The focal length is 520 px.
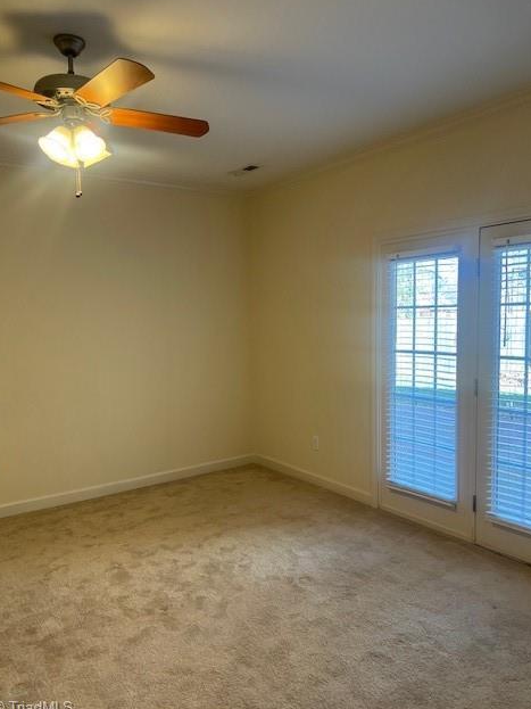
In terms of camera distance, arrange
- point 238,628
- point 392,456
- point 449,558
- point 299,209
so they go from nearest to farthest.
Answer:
point 238,628
point 449,558
point 392,456
point 299,209

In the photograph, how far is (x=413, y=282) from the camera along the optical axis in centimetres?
360

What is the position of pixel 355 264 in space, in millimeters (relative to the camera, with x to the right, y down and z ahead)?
(699, -699, 4064)

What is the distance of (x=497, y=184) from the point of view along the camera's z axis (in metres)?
3.10

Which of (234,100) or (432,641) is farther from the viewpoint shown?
(234,100)

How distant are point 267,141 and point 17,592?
3183mm

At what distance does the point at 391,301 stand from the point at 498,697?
7.97 feet

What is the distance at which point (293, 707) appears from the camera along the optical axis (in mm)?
2004

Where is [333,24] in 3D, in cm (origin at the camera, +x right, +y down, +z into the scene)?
(28, -137, 216)

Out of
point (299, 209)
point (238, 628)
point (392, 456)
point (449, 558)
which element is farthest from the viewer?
point (299, 209)

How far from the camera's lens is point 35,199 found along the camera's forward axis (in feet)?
13.2

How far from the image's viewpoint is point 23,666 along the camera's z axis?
2.26 meters

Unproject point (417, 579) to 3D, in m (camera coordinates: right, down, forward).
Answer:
(0.86, 1.26, 2.94)

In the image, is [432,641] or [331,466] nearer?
[432,641]

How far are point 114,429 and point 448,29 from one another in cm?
368

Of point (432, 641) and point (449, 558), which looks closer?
point (432, 641)

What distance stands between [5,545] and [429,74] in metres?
3.78

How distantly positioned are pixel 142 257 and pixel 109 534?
2.29 m

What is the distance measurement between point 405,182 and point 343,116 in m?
0.71

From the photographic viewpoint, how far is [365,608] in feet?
8.74

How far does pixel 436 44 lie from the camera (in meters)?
2.34

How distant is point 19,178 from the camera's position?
13.0 ft

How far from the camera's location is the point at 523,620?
2529 mm
